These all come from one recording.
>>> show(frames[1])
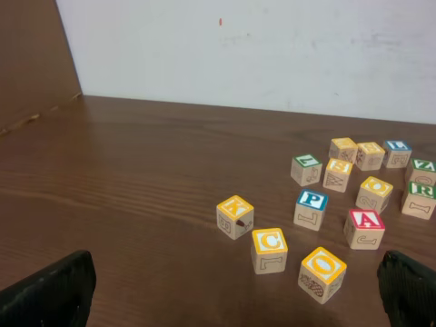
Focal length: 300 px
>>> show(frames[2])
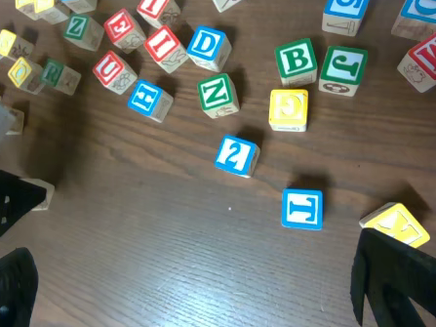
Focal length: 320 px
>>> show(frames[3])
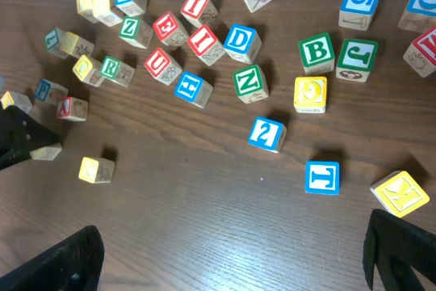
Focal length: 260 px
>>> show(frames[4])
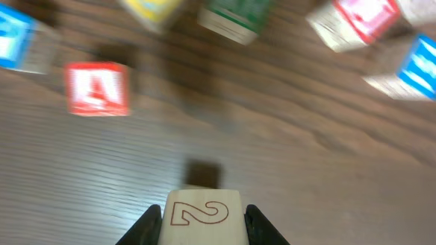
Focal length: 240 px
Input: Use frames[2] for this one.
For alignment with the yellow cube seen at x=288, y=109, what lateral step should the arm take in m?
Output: 0.085 meters to the right.
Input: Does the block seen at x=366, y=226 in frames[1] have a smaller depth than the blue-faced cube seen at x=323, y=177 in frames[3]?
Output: No.
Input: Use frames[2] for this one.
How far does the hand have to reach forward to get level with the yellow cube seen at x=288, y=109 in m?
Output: 0.182 meters.
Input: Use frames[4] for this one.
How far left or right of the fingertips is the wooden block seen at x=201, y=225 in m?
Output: 0.002 meters to the right.
